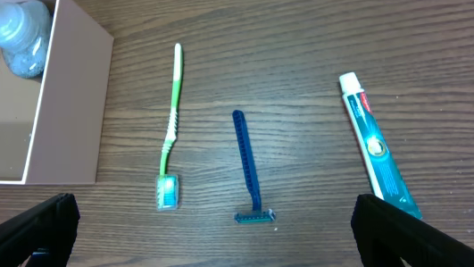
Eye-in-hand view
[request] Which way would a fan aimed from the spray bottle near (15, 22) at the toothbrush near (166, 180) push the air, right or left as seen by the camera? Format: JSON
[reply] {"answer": "right"}
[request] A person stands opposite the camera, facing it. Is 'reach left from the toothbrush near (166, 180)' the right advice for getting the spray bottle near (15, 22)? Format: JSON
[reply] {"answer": "no"}
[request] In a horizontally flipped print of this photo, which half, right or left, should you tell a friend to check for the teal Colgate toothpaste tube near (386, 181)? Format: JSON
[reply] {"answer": "left"}
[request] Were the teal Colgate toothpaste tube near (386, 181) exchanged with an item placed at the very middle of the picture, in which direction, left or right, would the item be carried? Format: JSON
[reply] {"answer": "right"}
